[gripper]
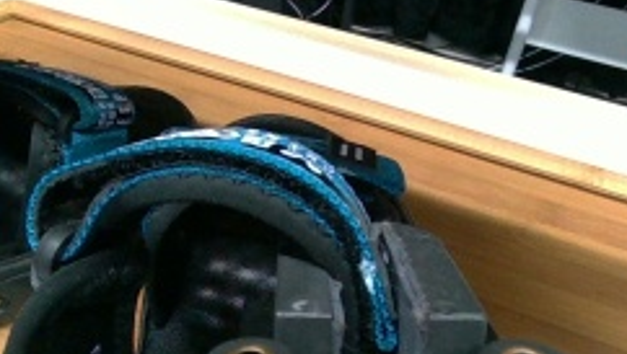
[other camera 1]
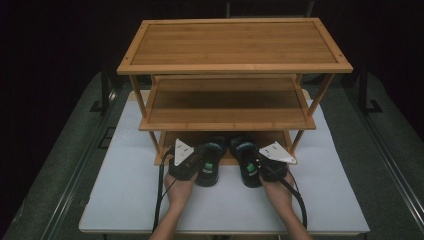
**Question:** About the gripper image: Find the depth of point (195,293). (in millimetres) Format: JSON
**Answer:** {"value_mm": 117}

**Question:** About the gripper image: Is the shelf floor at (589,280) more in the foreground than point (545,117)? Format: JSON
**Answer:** {"value": true}

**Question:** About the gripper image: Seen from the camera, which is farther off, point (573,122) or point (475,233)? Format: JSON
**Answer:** {"value": "point (573,122)"}

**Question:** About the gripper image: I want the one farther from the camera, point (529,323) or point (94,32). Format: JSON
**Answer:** {"value": "point (94,32)"}

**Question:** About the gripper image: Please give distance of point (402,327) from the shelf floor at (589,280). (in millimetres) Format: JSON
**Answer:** {"value_mm": 175}

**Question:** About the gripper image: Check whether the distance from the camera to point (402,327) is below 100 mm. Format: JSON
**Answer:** {"value": true}

